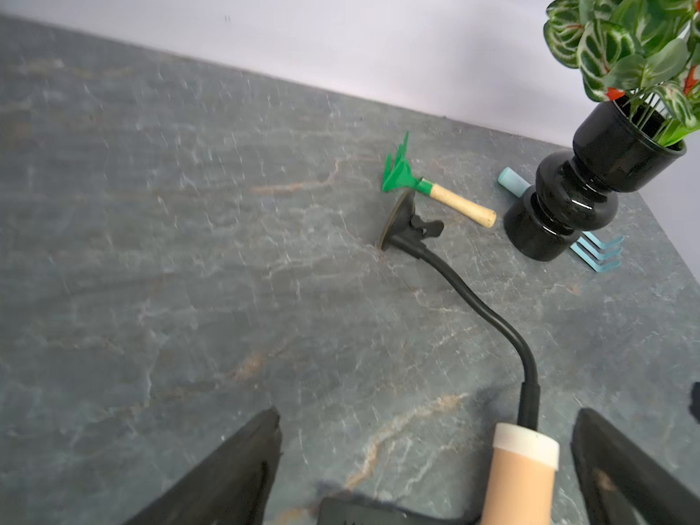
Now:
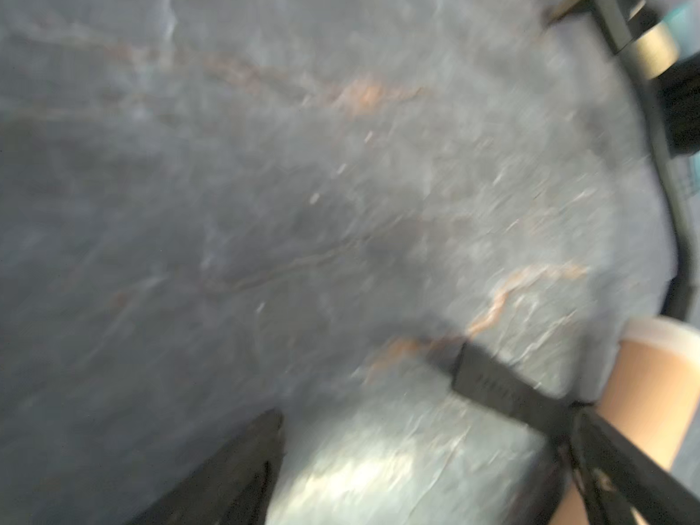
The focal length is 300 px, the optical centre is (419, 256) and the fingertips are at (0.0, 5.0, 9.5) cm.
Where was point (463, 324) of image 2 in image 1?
[341, 480]
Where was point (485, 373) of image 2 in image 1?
[350, 519]
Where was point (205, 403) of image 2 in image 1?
out of view
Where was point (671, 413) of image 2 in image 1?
[526, 507]
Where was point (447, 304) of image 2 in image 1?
[325, 471]
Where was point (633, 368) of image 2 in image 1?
[495, 473]
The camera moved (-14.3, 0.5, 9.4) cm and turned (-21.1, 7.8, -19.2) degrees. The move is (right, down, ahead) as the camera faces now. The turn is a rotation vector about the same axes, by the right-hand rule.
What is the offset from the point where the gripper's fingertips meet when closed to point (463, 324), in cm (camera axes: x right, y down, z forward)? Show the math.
Match in image 1: (341, 480)
Lens distortion: small
Corrected for the turn = (341, 480) rotated by (21.1, -7.8, 19.2) degrees = (266, 311)
Disparity in x = 266 - 463 = -197 px
Pixels from centre = 266 - 419 = -153 px
Depth = (focal length * move right - pixels from centre * move ahead) / disparity = (300 * (-14.3) - (-153) * 9.4) / (-197) = (-4290 - (-1438.2)) / (-197) = -2851.8 / (-197) = 14.5 cm
Right of the camera ~ 2.1 cm
Down from the camera ~ 3.0 cm
From the fingertips = (right, down, depth) - fingertips = (2.1, 3.0, 14.5) - (0.0, 5.0, 9.5) = (2.1, -2.0, 5.0) cm
Would closing now pinch that exact spot? no
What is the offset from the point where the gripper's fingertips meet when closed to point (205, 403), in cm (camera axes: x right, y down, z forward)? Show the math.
Match in image 1: out of view, so can't triangulate
Estimated depth ~ 8.8 cm
Right of the camera ~ -6.3 cm
Down from the camera ~ 4.0 cm
From the fingertips = (right, down, depth) - fingertips = (-6.3, 4.0, 8.8) - (0.0, 5.0, 9.5) = (-6.3, -1.0, -0.7) cm
Would closing now pinch that exact spot? no
